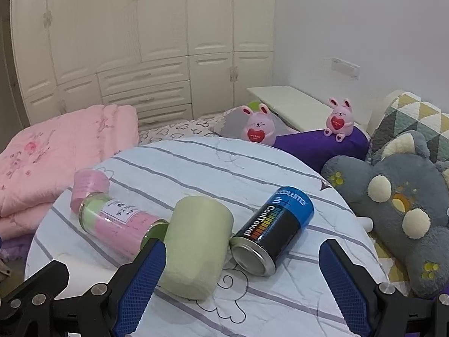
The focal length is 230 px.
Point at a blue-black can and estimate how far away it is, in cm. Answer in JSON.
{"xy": [272, 230], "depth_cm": 25.0}
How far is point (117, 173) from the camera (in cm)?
42.8
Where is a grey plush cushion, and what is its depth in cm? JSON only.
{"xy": [409, 210], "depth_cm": 57.7}
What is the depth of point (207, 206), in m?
0.262
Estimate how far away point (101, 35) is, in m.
1.332
